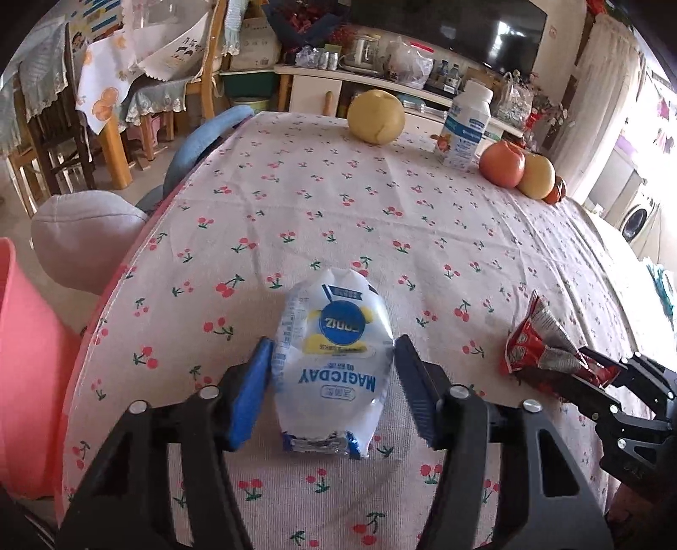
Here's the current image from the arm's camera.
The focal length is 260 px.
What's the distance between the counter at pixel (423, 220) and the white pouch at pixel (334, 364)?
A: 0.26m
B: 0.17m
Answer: B
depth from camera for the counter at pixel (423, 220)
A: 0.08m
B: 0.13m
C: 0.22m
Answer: C
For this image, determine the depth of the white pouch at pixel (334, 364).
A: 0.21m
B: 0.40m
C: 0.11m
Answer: C
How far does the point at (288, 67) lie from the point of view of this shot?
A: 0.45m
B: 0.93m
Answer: B
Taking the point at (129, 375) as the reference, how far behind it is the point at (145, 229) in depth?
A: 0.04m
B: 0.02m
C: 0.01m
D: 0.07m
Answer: D
